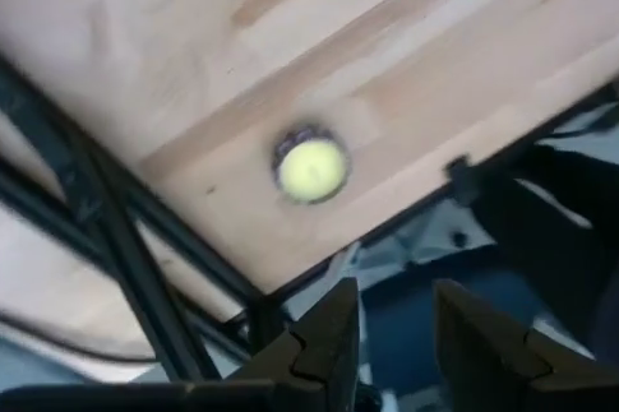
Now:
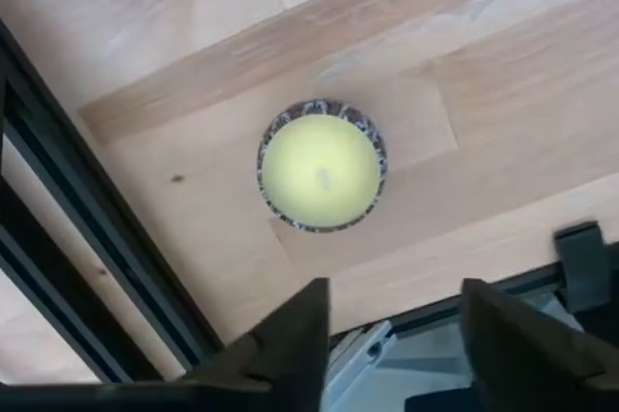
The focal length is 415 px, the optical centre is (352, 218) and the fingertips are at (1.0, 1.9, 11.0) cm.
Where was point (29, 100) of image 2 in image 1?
[109, 166]
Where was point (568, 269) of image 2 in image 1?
[456, 185]
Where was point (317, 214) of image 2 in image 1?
[315, 194]
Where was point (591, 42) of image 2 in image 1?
[446, 57]
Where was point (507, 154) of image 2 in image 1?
[411, 129]
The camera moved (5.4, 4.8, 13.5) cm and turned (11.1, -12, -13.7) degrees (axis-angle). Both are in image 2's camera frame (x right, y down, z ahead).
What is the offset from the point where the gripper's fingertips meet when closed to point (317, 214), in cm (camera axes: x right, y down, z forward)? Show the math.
Match in image 1: (315, 194)
Lens distortion: small
Without the rotation = (315, 194) rotated by (-11.1, 12, 13.7) degrees = (399, 277)
Shift in x = 399 - 317 = 82 px
Pixels from centre = 399 - 352 = 47 px
Depth = (focal length × move right - pixels from centre × move ahead) / shift = (415 × 5.4 - 47 × 13.5) / 82 = (2241 - 634.5) / 82 = 1606.5 / 82 = 19.6 cm
Right of the camera = (x - centre x) × depth / focal length = (317 - 352) × 19.6 / 415 = -1.7 cm
Down from the camera = (y - centre y) × depth / focal length = (214 - 218) × 19.6 / 415 = -0.2 cm
From the fingertips = (right, down, depth) - fingertips = (-1.7, -0.2, 19.6) - (1.0, 1.9, 11.0) = (-2.7, -2.1, 8.6) cm
Would closing now pinch that exact spot? no
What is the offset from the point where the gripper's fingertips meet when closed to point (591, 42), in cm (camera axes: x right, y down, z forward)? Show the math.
Match in image 1: (446, 57)
Lens distortion: small
Without the rotation = (446, 57) rotated by (-11.1, 12, 13.7) degrees = (563, 172)
Shift in y = 172 - 42 = 130 px
Pixels from centre = 172 - 218 = -46 px
Depth = (focal length × move down - pixels from centre × move ahead) / shift = (415 × 4.8 - (-46) × 13.5) / 130 = (1992 - (-621)) / 130 = 2613 / 130 = 20.1 cm
Right of the camera = (x - centre x) × depth / focal length = (591 - 352) × 20.1 / 415 = 11.6 cm
Down from the camera = (y - centre y) × depth / focal length = (42 - 218) × 20.1 / 415 = -8.5 cm
From the fingertips = (right, down, depth) - fingertips = (11.6, -8.5, 20.1) - (1.0, 1.9, 11.0) = (10.6, -10.4, 9.1) cm
Would closing now pinch that exact spot? no
